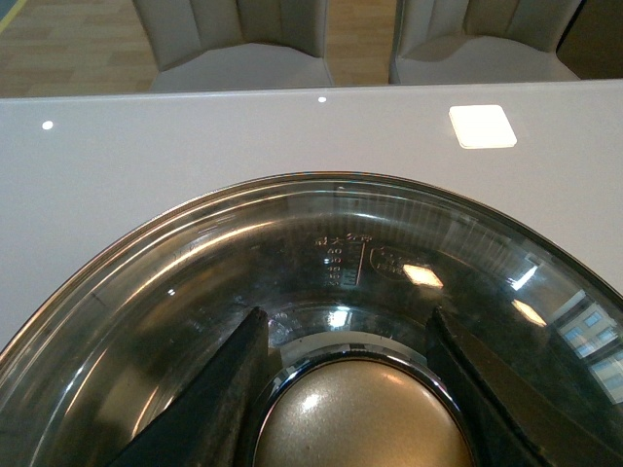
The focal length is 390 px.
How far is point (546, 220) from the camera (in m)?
0.357
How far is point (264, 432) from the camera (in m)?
0.073
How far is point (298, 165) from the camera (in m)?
0.395
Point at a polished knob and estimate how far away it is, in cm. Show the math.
Pixel: (355, 419)
Edges: (270, 413), (449, 413)
Size in the image = 449 - 270 = 179 px
Real size: about 3.5 cm
Distance from the camera = focal length * real size / size in the image = 390 * 3.5 / 179 = 7.6 cm
